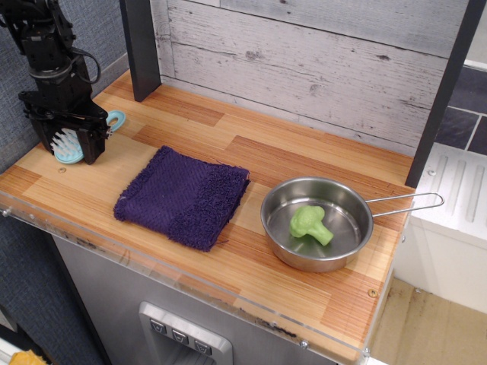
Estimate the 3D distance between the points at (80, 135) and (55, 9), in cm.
12.6
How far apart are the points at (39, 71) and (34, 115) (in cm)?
6.7
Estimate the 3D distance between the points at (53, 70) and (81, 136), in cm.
7.1
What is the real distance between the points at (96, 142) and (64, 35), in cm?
12.1
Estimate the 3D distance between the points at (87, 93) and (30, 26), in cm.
8.6
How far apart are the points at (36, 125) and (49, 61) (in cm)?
8.8
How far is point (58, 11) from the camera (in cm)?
40.9
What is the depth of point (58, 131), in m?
0.52
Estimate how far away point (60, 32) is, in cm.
41.2
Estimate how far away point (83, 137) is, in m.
0.47
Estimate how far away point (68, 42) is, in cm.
43.4
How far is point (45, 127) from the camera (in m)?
0.49
